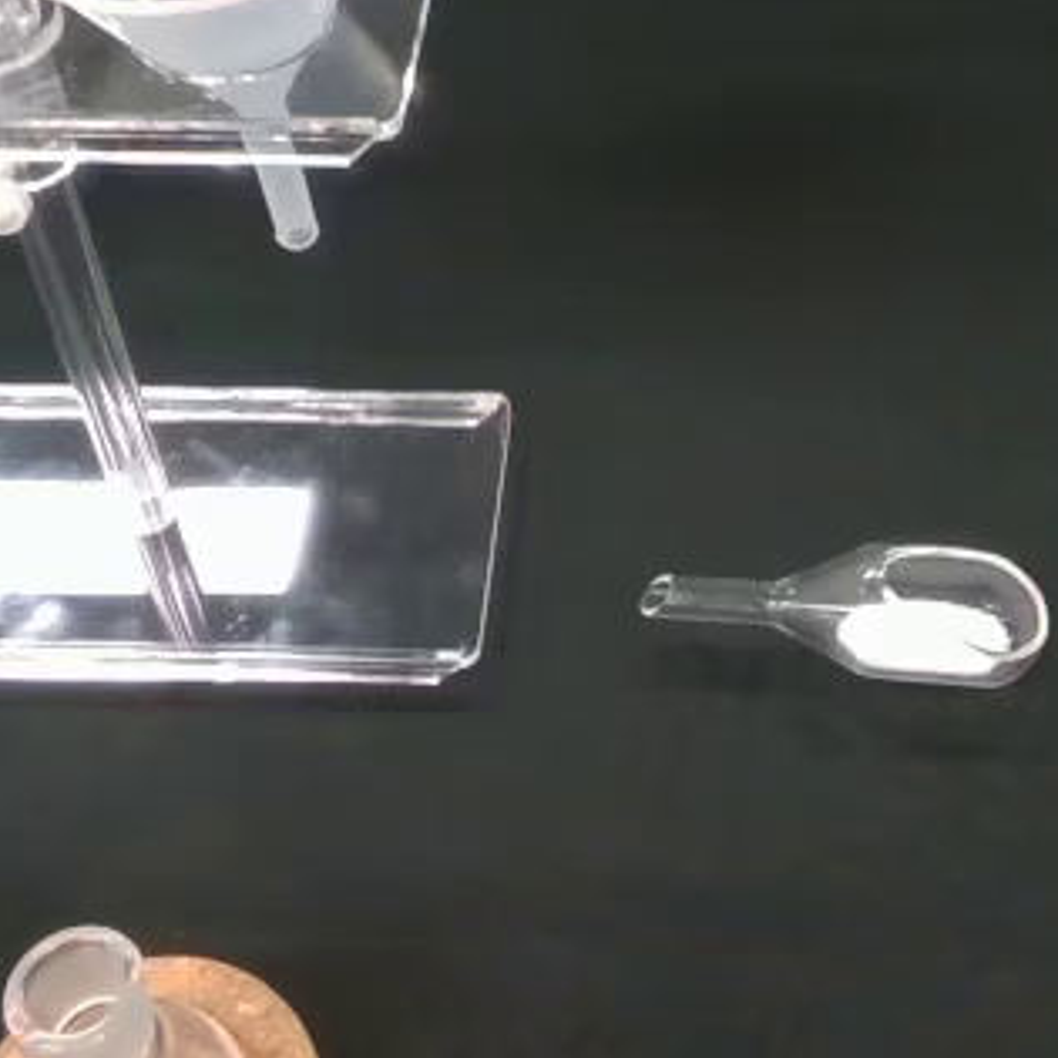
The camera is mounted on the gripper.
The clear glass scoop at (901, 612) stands 0.02 m high.
